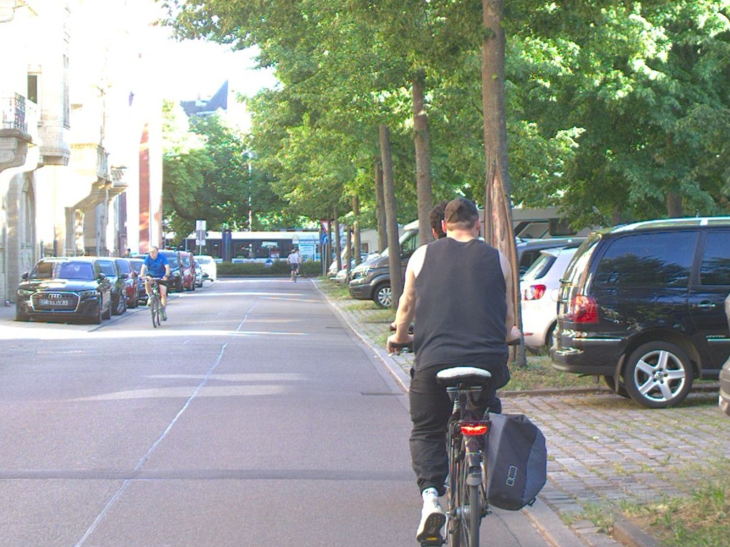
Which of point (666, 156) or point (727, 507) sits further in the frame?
point (666, 156)

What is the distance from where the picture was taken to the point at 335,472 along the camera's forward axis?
14.1 metres

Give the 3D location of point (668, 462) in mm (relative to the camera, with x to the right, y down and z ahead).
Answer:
(2068, 1283, 14479)

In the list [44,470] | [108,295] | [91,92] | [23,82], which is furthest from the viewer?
[91,92]

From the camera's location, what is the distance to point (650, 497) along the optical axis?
12434mm

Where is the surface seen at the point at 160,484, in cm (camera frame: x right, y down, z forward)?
(-130, 133, 1336)

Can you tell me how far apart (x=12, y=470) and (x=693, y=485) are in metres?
4.62

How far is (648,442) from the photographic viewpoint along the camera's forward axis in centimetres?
1612

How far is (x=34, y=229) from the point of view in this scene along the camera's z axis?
6149 cm

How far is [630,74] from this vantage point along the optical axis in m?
41.6

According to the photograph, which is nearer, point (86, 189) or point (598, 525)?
point (598, 525)

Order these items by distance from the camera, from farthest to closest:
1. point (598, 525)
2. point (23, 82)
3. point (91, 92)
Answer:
point (91, 92)
point (23, 82)
point (598, 525)

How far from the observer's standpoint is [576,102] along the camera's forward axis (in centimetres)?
4270

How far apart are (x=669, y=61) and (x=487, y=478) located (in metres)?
34.3

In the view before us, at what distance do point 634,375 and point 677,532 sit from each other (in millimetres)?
10707

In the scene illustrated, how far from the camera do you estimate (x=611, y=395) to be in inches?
841

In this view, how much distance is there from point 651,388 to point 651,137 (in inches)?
1069

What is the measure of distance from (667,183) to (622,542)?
3271 cm

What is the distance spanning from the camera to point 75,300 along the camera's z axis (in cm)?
4674

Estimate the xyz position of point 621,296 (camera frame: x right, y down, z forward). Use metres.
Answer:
(2.38, 0.22, 19.71)

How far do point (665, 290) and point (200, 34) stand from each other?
5.94 m

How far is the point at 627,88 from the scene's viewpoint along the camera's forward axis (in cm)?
4111

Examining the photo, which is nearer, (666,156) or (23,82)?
(666,156)
